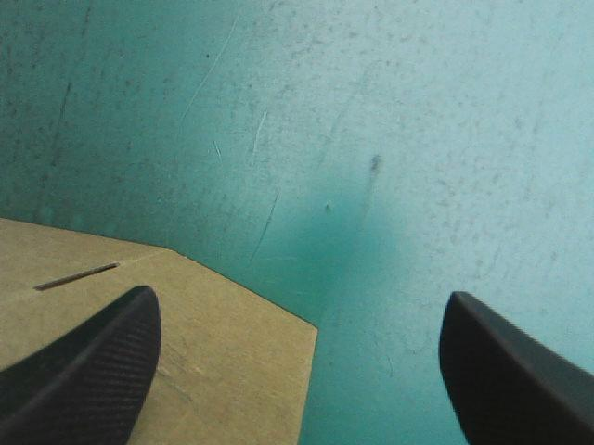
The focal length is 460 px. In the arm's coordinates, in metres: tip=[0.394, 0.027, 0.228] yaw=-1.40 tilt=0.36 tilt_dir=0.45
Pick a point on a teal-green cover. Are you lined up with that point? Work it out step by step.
Teal-green cover: pixel (390, 139)
Spot straight below the gripper: (322, 252)
Gap right in the image ≈ 0.037 m
Gap up in the image ≈ 0.068 m
Image right, in the arm's axes = (cos(yaw), sin(yaw)) = (cos(-1.40), sin(-1.40)) = (0.170, -0.985)
Image up, in the arm's axes = (-sin(yaw), cos(yaw)) = (0.985, 0.170)
Move = gap right * image right + gap up * image up = 0.037 * (0.170, -0.985) + 0.068 * (0.985, 0.170) = (0.073, -0.025) m
Goal = tip + move = (0.394, 0.027) + (0.073, -0.025) = (0.467, 0.002) m
Distance to move = sqrt(0.073^2 + (-0.025)^2) = 0.077 m
Lined up (within 0.02 m)? 0.077 >= 0.02, so no
